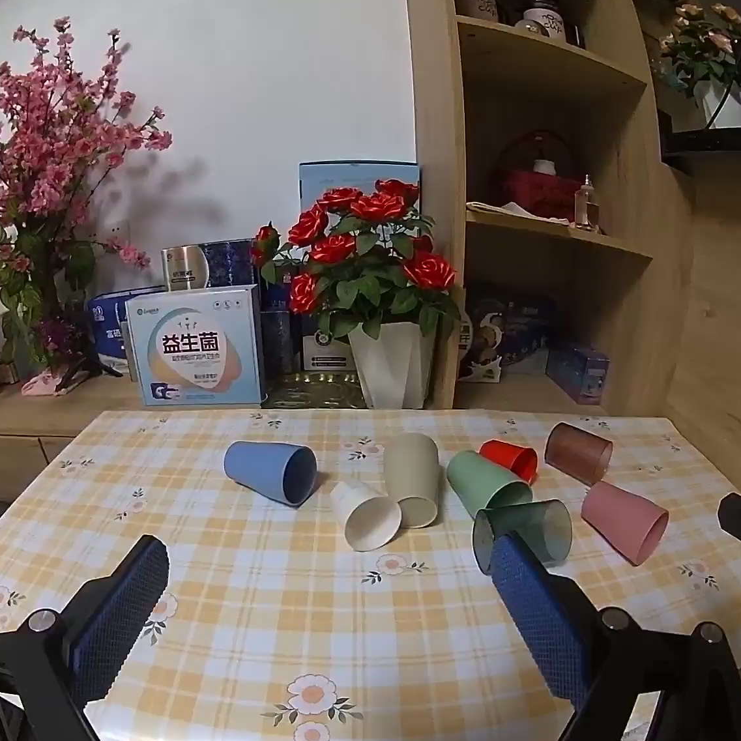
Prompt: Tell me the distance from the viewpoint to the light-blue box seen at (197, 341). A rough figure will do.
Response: ~30 inches

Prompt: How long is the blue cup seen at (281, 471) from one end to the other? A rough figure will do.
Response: ~5 inches

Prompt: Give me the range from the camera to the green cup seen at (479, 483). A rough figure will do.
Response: ~17 inches

